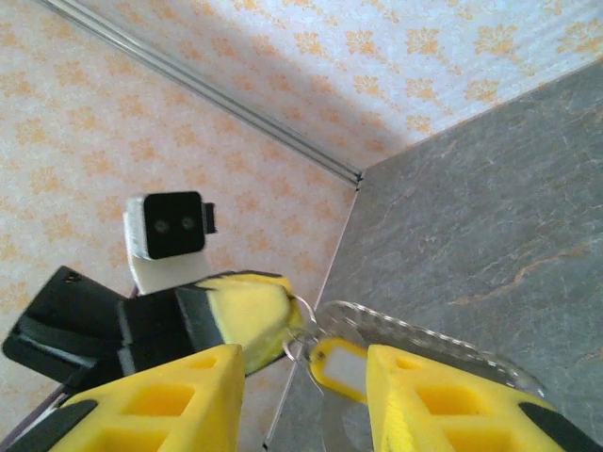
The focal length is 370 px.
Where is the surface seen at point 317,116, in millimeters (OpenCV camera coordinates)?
(27, -230, 793)

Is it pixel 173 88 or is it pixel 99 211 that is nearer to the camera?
pixel 99 211

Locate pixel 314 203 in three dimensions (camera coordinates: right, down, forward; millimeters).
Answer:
(22, -48, 921)

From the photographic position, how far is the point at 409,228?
2.058 ft

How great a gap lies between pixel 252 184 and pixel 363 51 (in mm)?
397

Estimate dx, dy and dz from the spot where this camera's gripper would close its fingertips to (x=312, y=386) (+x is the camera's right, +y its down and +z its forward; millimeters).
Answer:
(12, 264, 577)

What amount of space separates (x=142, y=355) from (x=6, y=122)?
71.7 centimetres

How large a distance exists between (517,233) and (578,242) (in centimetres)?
7.1

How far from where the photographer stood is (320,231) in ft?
3.018

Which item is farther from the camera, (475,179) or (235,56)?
(235,56)

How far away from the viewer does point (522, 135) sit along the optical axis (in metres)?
0.494

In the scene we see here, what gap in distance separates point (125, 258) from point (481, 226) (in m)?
0.647

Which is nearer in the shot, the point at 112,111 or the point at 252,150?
the point at 112,111

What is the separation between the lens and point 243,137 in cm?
86.3

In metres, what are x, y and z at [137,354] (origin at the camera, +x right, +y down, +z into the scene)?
(-0.091, 0.071, 0.197)

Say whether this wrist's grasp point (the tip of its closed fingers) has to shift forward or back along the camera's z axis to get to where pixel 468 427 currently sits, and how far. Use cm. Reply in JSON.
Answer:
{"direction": "back", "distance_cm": 3.6}

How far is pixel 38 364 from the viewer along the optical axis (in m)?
0.260

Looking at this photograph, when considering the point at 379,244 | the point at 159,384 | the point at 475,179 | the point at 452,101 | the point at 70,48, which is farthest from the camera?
the point at 70,48

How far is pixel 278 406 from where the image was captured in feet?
2.646

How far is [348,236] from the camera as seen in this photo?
0.813 meters

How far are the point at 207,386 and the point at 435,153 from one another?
65.9 cm

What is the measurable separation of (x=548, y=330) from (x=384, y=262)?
1.018 ft

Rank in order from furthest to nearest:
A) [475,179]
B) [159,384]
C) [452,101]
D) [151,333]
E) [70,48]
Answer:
1. [70,48]
2. [452,101]
3. [475,179]
4. [151,333]
5. [159,384]

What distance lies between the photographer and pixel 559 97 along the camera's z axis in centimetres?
46.8

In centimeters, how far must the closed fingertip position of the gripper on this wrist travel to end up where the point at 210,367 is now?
2.6

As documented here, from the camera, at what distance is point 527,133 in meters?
0.489

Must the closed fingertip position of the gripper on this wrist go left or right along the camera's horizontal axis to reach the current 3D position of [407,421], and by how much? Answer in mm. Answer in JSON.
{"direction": "right", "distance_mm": 16}
